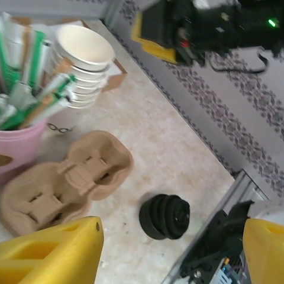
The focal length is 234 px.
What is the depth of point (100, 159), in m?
0.443
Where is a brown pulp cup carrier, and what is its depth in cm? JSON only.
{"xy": [63, 183], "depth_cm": 35.9}
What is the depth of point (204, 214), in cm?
58.7
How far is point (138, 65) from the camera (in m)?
0.795
